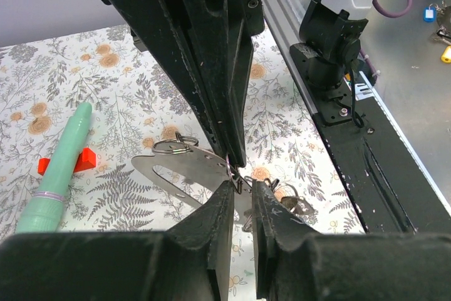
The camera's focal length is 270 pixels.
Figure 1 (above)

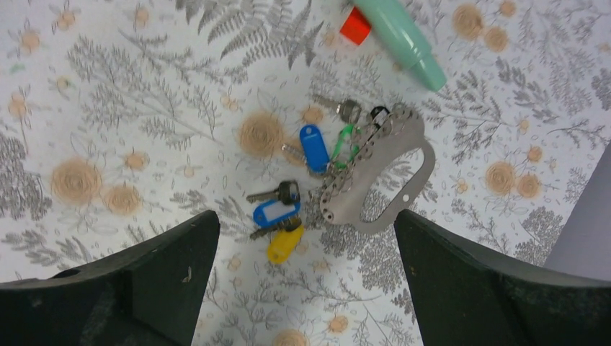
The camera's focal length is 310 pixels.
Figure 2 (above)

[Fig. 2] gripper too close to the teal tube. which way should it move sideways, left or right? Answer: left
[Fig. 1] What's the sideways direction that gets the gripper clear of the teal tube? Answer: right
